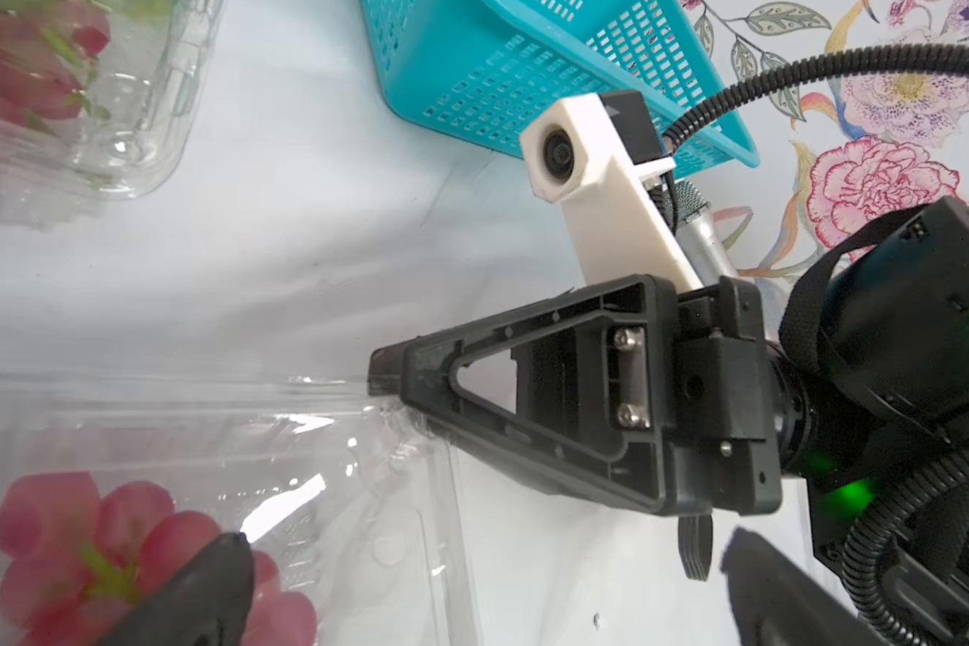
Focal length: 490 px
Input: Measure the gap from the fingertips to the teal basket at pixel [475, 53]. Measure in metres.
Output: 0.212 metres
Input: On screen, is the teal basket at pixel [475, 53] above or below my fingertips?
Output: above
